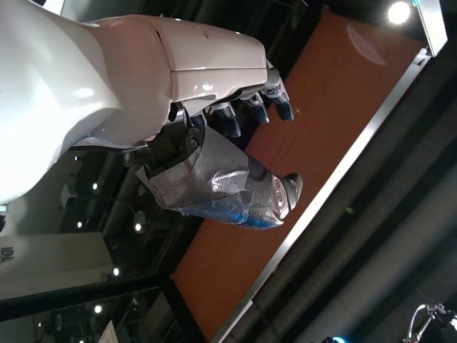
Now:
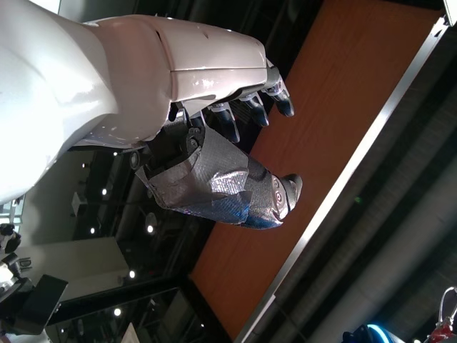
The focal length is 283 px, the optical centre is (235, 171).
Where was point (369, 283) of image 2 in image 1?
[351, 296]
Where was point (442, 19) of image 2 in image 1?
[424, 50]
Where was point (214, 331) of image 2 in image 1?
[191, 333]
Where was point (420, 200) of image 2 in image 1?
[406, 218]
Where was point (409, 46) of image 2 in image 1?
[394, 72]
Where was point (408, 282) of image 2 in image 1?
[389, 298]
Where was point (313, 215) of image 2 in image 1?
[294, 225]
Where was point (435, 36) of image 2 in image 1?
[418, 65]
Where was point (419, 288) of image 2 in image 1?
[399, 304]
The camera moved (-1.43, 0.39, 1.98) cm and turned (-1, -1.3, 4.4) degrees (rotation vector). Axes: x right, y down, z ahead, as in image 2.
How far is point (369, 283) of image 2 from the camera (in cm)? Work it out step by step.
In image 1: (351, 296)
Lens distortion: small
Corrected for the turn = (351, 296) rotated by (1, 1.3, -4.4) degrees = (367, 282)
Parallax in x = 367 - 369 = -2 px, too small to triangulate
Depth by eye ≈ 260.8 cm
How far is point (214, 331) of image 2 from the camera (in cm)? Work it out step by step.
In image 1: (191, 333)
Lens distortion: small
Corrected for the turn = (191, 333) rotated by (1, 1.3, -4.4) degrees = (210, 329)
Parallax in x = 210 - 214 = -4 px, too small to triangulate
Depth by eye ≈ 78.8 cm
